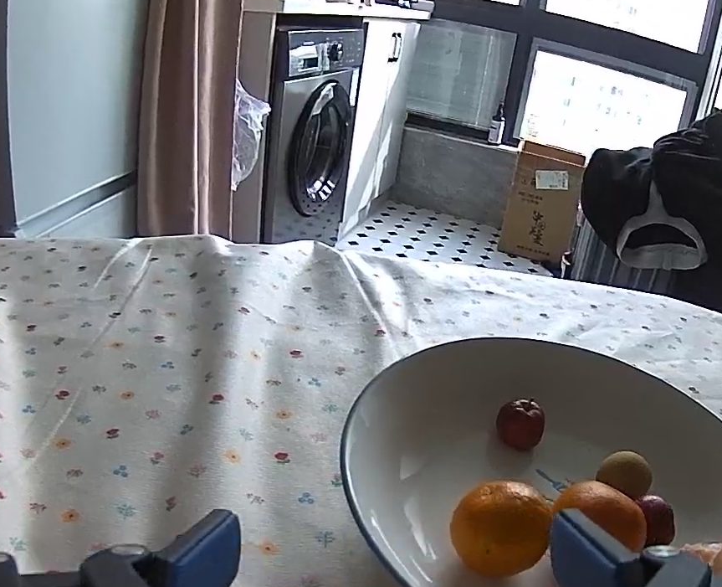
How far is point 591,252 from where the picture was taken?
49.08 inches

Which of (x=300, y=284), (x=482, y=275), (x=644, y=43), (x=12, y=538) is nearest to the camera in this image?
(x=12, y=538)

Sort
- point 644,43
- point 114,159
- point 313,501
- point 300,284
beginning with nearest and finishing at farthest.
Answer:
point 313,501, point 300,284, point 114,159, point 644,43

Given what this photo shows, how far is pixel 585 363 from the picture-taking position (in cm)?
32.6

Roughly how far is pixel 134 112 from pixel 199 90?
0.454 feet

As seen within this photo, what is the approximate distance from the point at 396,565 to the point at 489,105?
2.833 metres

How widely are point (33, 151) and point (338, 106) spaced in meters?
1.231

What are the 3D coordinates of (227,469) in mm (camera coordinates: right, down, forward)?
(-60, 77, 264)

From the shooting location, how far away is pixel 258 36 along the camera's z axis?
1.473 m

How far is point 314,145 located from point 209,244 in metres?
1.454

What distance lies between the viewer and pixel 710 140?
3.611ft

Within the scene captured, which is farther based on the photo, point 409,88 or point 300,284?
point 409,88

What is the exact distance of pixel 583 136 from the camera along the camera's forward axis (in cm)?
269.3

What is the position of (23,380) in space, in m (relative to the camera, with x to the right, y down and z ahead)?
(-0.187, 0.043, 0.306)

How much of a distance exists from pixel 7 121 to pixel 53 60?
129mm

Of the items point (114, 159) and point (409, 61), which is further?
point (409, 61)

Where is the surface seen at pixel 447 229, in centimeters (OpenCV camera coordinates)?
(36.5, -27.9, 264.4)

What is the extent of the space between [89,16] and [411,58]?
1.971m

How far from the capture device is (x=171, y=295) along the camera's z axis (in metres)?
0.413

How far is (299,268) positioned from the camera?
1.540 ft

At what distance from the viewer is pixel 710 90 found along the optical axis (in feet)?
7.301

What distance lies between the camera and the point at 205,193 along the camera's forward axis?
1276 millimetres

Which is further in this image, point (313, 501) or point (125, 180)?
point (125, 180)
